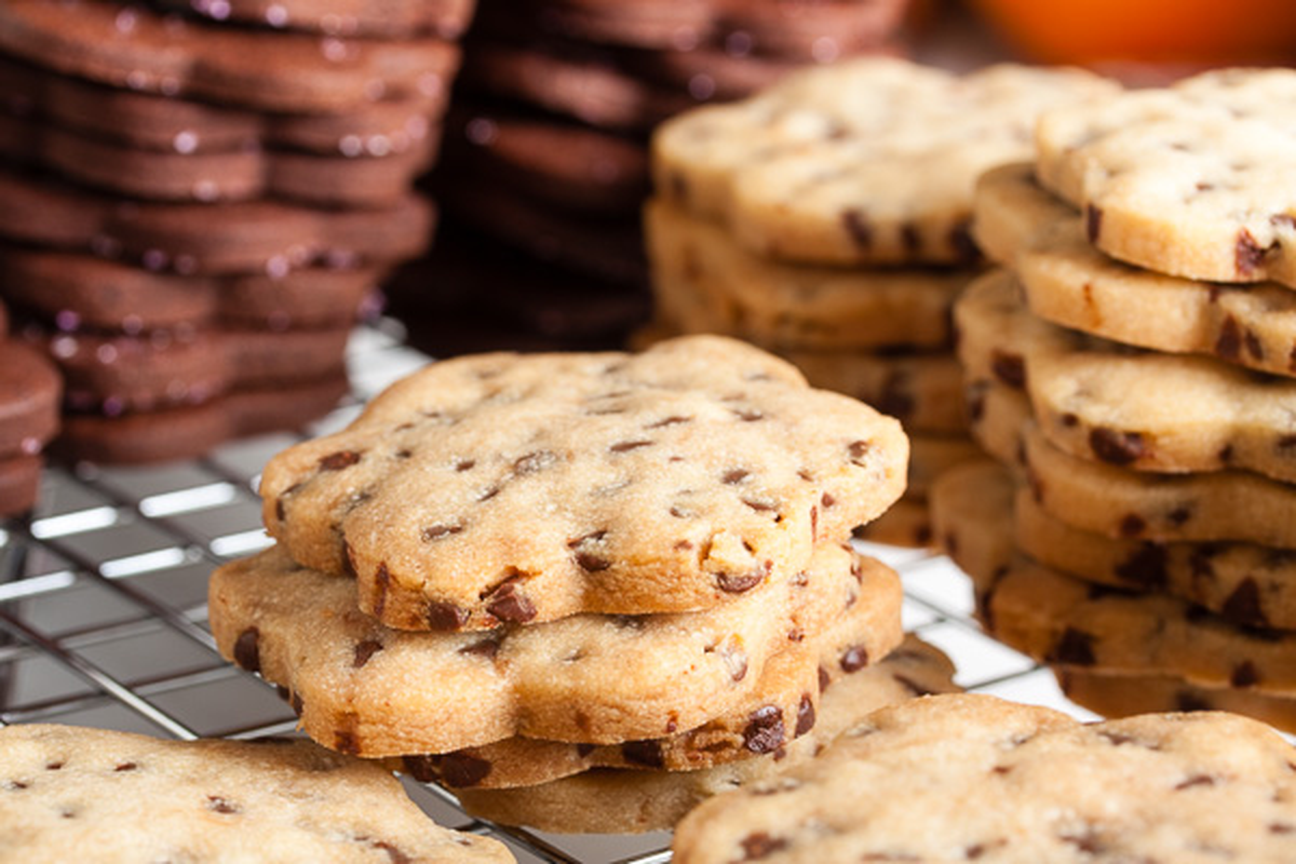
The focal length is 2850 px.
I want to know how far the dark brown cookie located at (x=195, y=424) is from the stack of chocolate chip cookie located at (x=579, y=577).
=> 13.5 cm.
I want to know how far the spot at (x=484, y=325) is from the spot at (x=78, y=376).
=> 7.8 cm.
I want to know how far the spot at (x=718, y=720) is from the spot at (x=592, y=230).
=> 16.5 cm.
